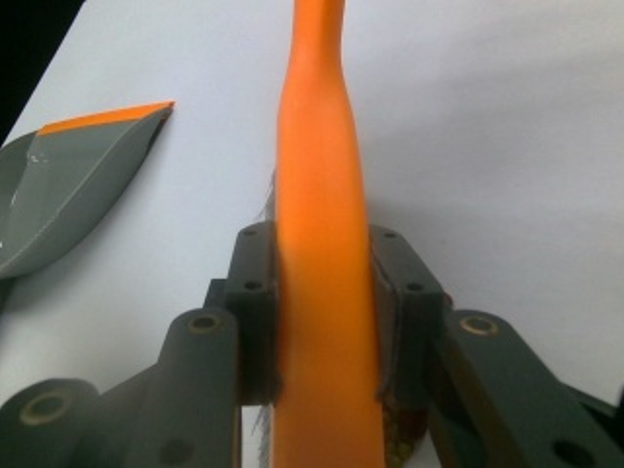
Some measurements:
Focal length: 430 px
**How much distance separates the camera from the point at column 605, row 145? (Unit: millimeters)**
~130 mm

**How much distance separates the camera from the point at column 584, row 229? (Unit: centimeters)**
~12.3 cm

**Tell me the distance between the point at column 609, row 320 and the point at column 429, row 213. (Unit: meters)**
~0.058 m

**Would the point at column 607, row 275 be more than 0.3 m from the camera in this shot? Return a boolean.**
False

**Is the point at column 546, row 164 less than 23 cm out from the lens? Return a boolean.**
True

